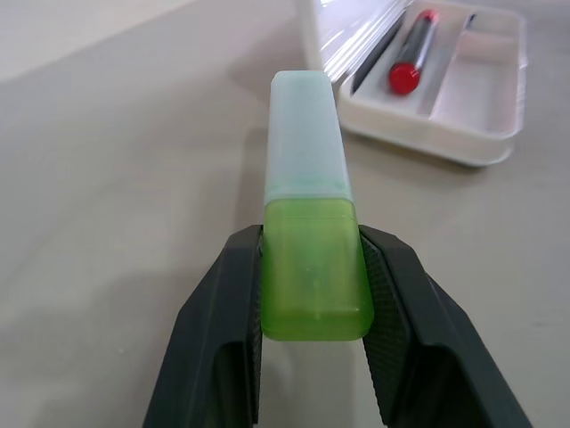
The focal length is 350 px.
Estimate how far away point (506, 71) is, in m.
0.223
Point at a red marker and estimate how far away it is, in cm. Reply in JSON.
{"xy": [404, 76], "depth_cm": 20.2}
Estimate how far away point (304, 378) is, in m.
0.088
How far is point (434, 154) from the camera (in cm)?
16.7
